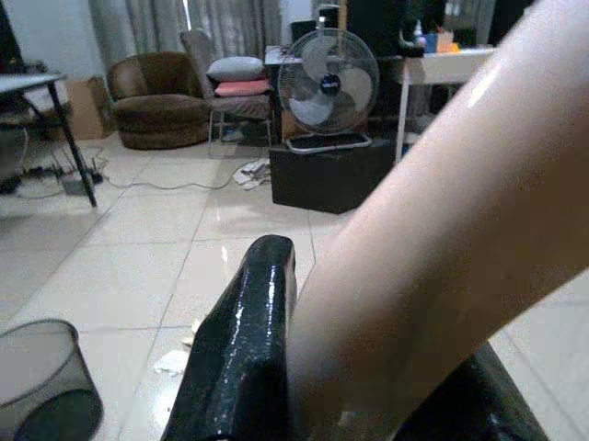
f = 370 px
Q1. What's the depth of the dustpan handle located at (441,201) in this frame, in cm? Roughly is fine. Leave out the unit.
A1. 7

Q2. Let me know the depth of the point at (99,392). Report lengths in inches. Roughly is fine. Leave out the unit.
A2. 37

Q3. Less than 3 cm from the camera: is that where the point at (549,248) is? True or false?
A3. False

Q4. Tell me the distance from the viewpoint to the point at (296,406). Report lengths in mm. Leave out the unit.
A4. 71

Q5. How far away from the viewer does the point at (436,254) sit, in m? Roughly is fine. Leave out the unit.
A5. 0.07

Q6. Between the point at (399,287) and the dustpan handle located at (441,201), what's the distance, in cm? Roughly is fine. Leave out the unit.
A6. 2

